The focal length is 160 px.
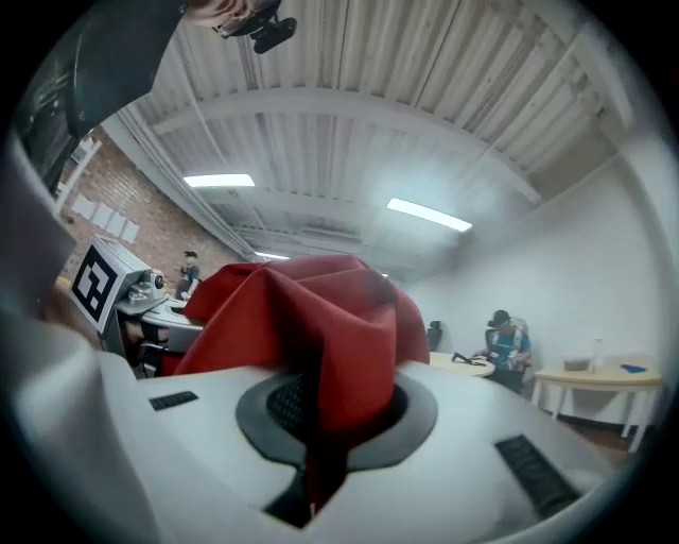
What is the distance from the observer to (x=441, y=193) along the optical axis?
203.3 centimetres

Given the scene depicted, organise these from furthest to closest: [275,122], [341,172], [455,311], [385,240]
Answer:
[385,240]
[455,311]
[341,172]
[275,122]

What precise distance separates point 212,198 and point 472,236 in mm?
5228

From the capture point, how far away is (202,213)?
2731mm

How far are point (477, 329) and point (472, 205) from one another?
6.828 feet

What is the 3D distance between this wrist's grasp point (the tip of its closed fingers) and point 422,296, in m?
4.48

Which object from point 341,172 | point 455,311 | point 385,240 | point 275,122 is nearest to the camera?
point 275,122

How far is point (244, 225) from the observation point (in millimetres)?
3845

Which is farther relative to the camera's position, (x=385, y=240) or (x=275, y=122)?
(x=385, y=240)

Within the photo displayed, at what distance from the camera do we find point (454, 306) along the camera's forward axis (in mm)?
2792

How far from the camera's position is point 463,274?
2701 mm

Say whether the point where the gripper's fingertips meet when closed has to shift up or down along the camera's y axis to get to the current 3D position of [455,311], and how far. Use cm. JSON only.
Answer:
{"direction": "down", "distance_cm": 84.4}

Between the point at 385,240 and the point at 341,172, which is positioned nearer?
the point at 341,172

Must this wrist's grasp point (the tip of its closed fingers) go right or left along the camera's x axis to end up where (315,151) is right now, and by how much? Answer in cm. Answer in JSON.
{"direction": "left", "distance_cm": 28.9}

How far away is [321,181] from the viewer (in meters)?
2.28

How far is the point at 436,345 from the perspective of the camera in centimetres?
299.6

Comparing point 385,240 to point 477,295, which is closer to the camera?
point 477,295

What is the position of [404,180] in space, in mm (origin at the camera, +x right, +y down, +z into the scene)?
(914, -1211, 1981)

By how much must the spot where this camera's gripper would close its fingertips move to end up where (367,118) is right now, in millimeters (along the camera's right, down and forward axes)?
(263, -1382, 1010)

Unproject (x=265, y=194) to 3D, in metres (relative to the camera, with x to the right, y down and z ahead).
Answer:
(-1.350, -1.329, 2.661)

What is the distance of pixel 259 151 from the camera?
178.0cm

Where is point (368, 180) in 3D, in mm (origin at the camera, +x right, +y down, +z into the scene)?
(426, -1250, 2119)

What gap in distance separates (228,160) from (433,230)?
151.74 inches

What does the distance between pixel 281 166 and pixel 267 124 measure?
0.67m

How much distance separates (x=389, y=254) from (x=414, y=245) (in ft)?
2.58

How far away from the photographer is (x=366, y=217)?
2.81 meters

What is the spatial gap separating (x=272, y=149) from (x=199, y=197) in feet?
6.42
